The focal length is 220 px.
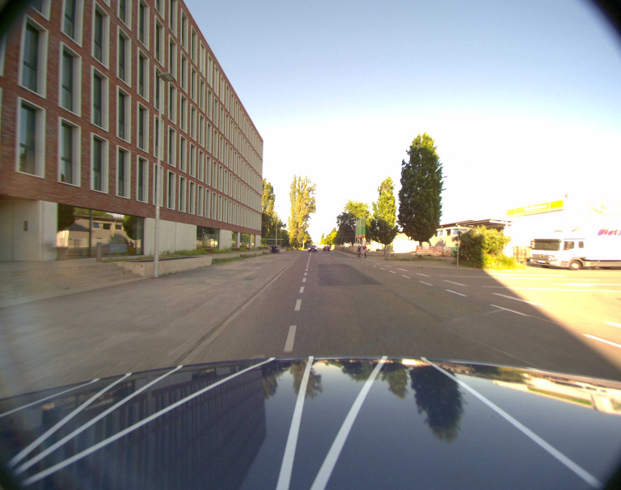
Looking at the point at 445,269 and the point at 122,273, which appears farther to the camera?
the point at 445,269

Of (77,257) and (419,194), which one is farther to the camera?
(419,194)

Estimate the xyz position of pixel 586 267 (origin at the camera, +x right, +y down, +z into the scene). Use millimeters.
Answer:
(20956, 1564, 16620)

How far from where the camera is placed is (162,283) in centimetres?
895

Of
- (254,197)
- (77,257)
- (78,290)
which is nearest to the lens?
(78,290)

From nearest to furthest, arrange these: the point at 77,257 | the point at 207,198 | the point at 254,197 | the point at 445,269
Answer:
the point at 77,257 → the point at 445,269 → the point at 207,198 → the point at 254,197

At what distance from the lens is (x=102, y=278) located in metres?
8.10

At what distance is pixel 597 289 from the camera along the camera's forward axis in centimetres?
1038

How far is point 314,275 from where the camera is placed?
1174cm

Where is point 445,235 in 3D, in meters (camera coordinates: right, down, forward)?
(29.82, -2.58, 48.44)

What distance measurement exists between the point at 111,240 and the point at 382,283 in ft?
63.2

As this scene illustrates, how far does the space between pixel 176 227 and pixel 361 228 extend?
107 ft

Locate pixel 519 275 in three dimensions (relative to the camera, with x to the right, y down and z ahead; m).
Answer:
(14.64, 1.99, 15.34)

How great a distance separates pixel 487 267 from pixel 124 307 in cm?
2187

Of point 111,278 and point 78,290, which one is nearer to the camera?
point 78,290

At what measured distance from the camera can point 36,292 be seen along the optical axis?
20.4 ft

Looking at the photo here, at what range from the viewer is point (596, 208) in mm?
24304

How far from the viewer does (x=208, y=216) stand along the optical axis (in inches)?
893

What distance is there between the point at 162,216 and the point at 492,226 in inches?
1760

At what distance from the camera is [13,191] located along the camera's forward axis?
8.44m

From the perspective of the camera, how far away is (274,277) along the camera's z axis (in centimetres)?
1097

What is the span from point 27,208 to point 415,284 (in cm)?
1708

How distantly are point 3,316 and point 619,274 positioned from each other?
32128 millimetres
